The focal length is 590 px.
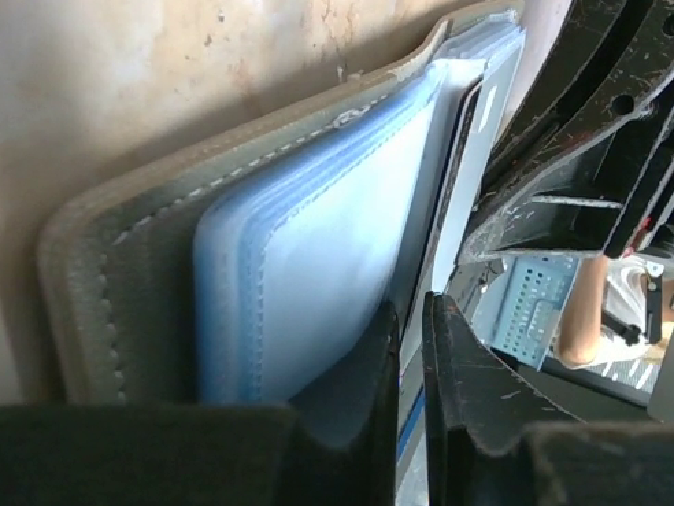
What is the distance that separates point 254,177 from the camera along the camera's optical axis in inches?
2.79

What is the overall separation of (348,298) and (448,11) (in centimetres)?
8.0

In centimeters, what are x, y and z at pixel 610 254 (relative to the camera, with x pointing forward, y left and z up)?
(23.3, -11.4, -0.1)

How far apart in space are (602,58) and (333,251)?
17.4 centimetres

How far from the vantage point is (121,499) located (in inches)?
1.31

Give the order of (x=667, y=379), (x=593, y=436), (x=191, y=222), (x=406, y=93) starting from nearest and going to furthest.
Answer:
(x=593, y=436), (x=191, y=222), (x=406, y=93), (x=667, y=379)

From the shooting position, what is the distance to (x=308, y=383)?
3.66 inches

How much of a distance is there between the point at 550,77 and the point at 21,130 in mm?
206

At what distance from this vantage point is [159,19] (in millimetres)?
56

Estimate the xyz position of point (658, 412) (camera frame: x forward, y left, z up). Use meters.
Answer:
(1.070, -0.618, -0.307)

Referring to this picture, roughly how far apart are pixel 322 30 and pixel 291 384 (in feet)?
0.167

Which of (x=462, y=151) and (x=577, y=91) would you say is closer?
(x=462, y=151)

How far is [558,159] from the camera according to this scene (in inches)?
7.77

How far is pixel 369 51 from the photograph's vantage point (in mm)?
103

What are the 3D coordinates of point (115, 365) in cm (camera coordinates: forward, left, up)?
(6.2, 2.1, -1.1)

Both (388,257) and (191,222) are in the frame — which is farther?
(388,257)

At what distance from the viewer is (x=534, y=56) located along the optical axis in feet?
1.042

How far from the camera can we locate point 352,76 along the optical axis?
0.330 feet

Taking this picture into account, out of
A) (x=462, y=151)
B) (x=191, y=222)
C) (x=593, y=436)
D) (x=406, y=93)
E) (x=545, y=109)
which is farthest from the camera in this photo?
(x=545, y=109)

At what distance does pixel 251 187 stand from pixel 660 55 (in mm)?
186

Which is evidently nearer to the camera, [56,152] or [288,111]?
[56,152]

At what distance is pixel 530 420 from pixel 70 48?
0.066 metres

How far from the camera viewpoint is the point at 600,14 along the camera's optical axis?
0.687 ft
